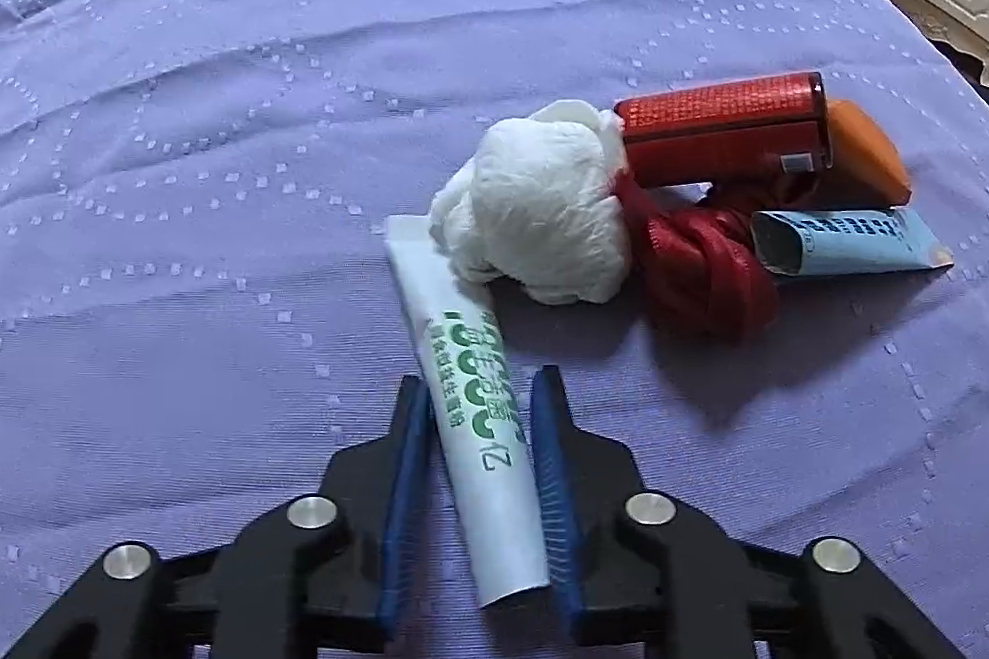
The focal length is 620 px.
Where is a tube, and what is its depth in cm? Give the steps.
Pixel: (456, 336)
Endpoints: (435, 412), (512, 392)
Size in the image = sqrt((512 - 435)^2 + (412 - 392)^2) = 80 px
True size ≈ 1.5 cm
Depth = focal length * true size / size in the image = 620 * 1.5 / 80 = 11.6 cm
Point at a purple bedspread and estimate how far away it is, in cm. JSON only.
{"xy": [50, 281], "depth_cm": 14.0}
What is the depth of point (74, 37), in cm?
22.2
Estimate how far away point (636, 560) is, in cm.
7.1
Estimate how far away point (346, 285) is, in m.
0.143
